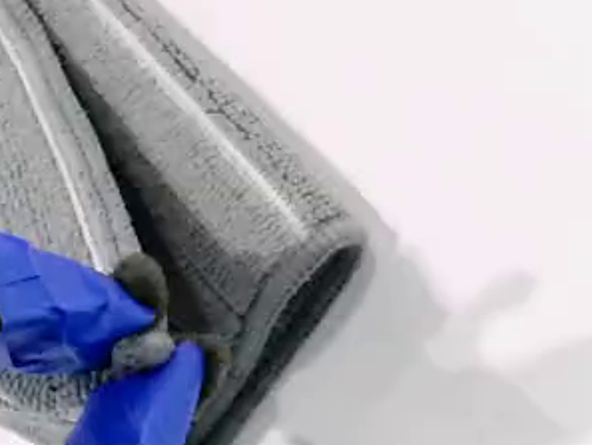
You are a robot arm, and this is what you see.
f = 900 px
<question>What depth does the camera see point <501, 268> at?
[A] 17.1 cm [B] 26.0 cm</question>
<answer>A</answer>
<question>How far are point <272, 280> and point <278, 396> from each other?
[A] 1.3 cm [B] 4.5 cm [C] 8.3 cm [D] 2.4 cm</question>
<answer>B</answer>
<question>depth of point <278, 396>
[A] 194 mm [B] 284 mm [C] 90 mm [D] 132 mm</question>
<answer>A</answer>
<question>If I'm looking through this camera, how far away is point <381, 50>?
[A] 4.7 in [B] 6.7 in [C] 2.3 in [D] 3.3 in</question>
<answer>B</answer>
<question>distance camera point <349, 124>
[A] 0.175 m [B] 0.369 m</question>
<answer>A</answer>
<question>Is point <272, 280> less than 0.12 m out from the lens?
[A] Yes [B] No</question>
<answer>B</answer>
